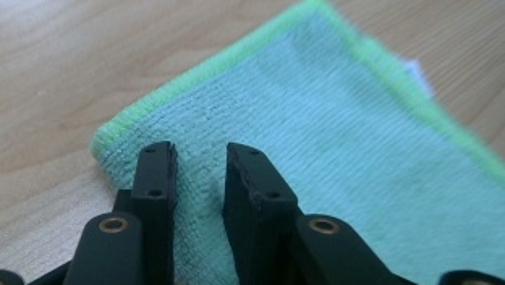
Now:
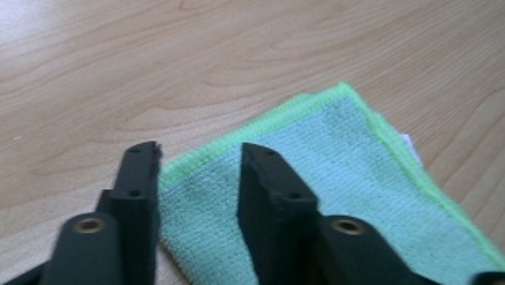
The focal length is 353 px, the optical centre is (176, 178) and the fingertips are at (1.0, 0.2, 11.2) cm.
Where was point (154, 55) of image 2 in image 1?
out of view
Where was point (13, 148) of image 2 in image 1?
[38, 103]
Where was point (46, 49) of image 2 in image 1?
out of view
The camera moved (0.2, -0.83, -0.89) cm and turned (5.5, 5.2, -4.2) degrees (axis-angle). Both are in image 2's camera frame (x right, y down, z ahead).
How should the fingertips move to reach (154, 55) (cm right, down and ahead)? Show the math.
Match in image 1: out of view, so can't triangulate
Depth ~ 18.0 cm
Right of the camera = (x - centre x) * depth / focal length = (154 - 176) * 18.0 / 353 = -1.1 cm
Down from the camera = (y - centre y) * depth / focal length = (55 - 178) * 18.0 / 353 = -6.3 cm
Offset = (right, down, depth) - fingertips = (-1.1, -6.3, 18.0) - (1.0, 0.2, 11.2) = (-2.1, -6.5, 6.8) cm
Between the fingers? no
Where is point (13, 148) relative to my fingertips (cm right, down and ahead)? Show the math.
Match in image 1: (38, 103)
Lens distortion: small
Without the rotation = (38, 103) rotated by (-5.5, -5.2, 4.2) degrees = (7, 124)
Parallax in y = 124 - 148 = -24 px
Pixels from centre = 124 - 178 = -54 px
Depth = (focal length * move down - pixels from centre * move ahead) / parallax = (353 * (-0.83) - (-54) * (-0.89)) / (-24) = (-292.99 - 48.06) / (-24) = -341.05 / (-24) = 14.2 cm
Right of the camera = (x - centre x) * depth / focal length = (13 - 176) * 14.2 / 353 = -6.6 cm
Down from the camera = (y - centre y) * depth / focal length = (148 - 178) * 14.2 / 353 = -1.2 cm
Offset = (right, down, depth) - fingertips = (-6.6, -1.2, 14.2) - (1.0, 0.2, 11.2) = (-7.6, -1.4, 3.0) cm
Between the fingers? no
